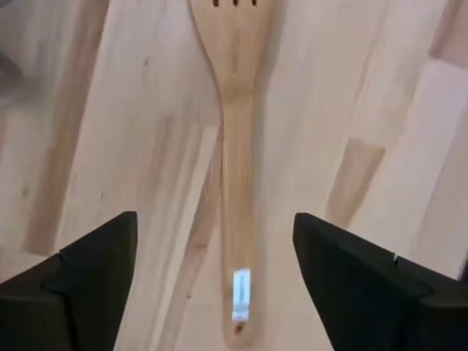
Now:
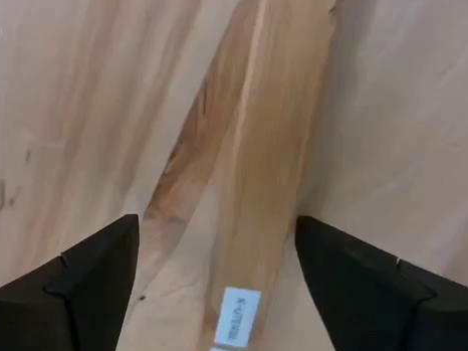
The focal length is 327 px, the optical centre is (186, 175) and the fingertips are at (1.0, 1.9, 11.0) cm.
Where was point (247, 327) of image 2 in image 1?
[248, 291]
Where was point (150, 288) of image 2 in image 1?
[193, 290]
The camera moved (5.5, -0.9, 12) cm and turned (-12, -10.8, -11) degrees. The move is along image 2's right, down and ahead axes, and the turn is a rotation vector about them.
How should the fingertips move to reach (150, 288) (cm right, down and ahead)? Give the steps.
In image 1: (193, 290)
Lens distortion: small
With the camera's turn undone = (193, 290) rotated by (12, 10.8, 11) degrees = (238, 224)
Disparity in x = 238 - 150 = 88 px
Pixels from centre = 238 - 186 = 52 px
Depth = (focal length * move right - pixels from centre * move ahead) / disparity = (327 * 5.5 - 52 * 12) / 88 = (1798.5 - 624) / 88 = 1174.5 / 88 = 13.3 cm
Right of the camera = (x - centre x) * depth / focal length = (150 - 186) * 13.3 / 327 = -1.5 cm
Down from the camera = (y - centre y) * depth / focal length = (288 - 175) * 13.3 / 327 = 4.6 cm
Offset = (right, down, depth) - fingertips = (-1.5, 4.6, 13.3) - (1.0, 1.9, 11.0) = (-2.5, 2.7, 2.3) cm
Between the fingers? no
